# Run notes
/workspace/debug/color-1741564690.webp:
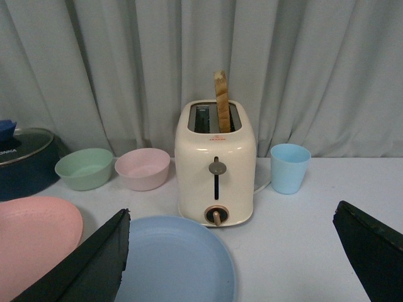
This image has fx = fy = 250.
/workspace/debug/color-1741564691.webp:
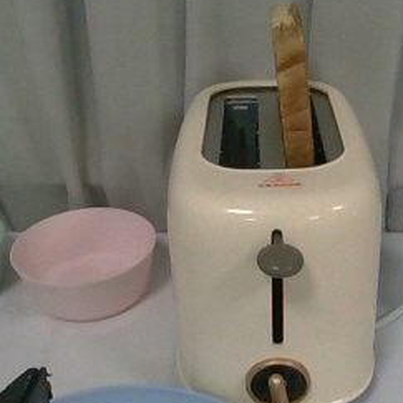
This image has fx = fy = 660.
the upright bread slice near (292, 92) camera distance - 41.7 centimeters.
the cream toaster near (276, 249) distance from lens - 35.1 centimeters.
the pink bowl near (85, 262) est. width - 11.3 centimeters.
